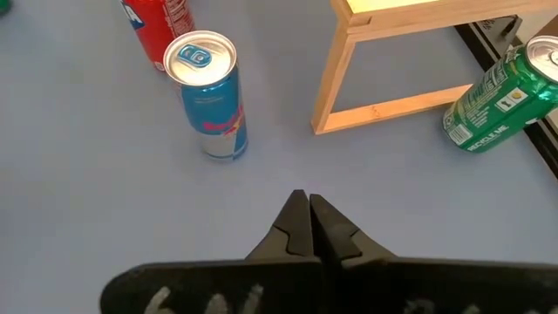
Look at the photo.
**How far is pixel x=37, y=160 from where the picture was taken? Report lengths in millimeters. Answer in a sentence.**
It's about 300 mm away.

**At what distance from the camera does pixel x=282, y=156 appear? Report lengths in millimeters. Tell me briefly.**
About 319 mm from the camera.

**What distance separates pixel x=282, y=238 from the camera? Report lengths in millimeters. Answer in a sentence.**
It's 69 mm away.

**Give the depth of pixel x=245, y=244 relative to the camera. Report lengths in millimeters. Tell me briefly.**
276 mm or so.

